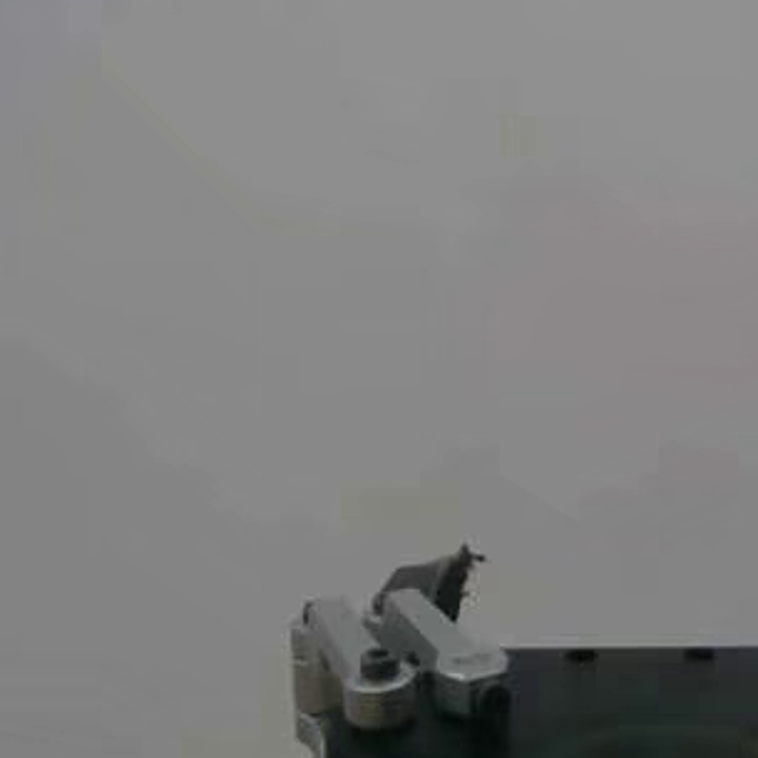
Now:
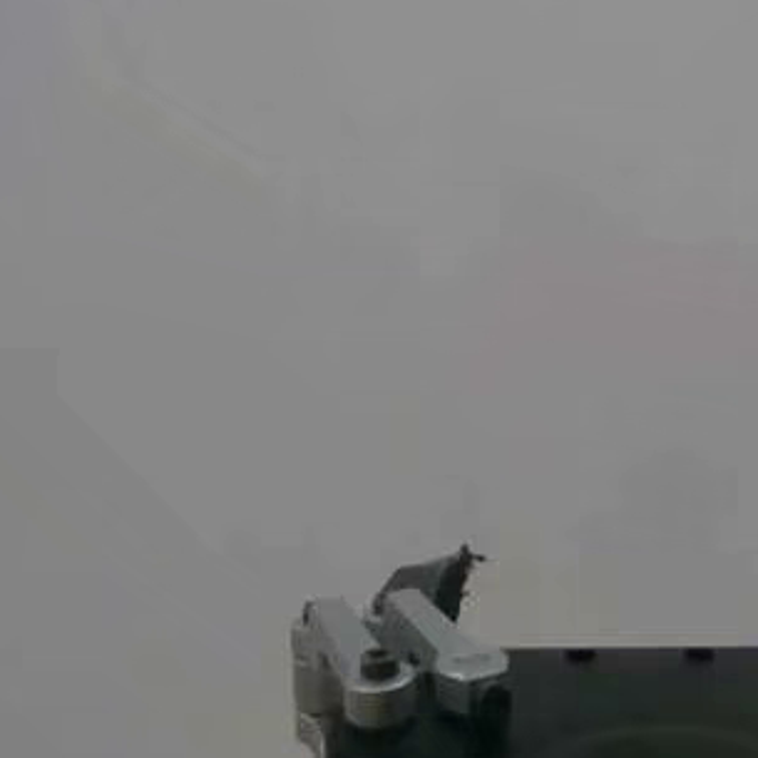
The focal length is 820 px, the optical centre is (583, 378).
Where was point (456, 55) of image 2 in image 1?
[481, 72]
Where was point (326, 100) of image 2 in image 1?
[356, 121]
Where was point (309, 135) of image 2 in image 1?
[341, 156]
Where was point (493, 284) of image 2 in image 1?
[524, 297]
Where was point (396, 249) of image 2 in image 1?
[428, 266]
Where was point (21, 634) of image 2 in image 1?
[81, 649]
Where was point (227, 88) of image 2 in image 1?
[260, 112]
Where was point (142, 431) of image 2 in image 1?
[190, 450]
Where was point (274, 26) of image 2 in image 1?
[303, 49]
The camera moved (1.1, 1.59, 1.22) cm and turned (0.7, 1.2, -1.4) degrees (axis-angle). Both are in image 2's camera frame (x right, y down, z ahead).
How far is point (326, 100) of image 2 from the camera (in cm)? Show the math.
Match in image 1: (356, 121)
Lens distortion: small
Without the rotation = (356, 121) rotated by (-0.7, -1.2, 1.4) degrees = (345, 125)
Parallax in y = 125 - 100 = 25 px
Pixels from centre = 125 - 378 = -253 px
Depth = (focal length * move down - pixels from centre * move ahead) / parallax = (820 * 1.59 - (-253) * 1.22) / 25 = (1303.8 - (-308.66)) / 25 = 1612.46 / 25 = 64.5 cm
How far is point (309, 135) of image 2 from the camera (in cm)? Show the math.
Match in image 1: (341, 156)
Lens distortion: small
Without the rotation = (341, 156) rotated by (-0.7, -1.2, 1.4) degrees = (328, 159)
Parallax in y = 159 - 135 = 24 px
Pixels from centre = 159 - 378 = -219 px
Depth = (focal length * move down - pixels from centre * move ahead) / parallax = (820 * 1.59 - (-219) * 1.22) / 24 = (1303.8 - (-267.18)) / 24 = 1570.98 / 24 = 65.5 cm
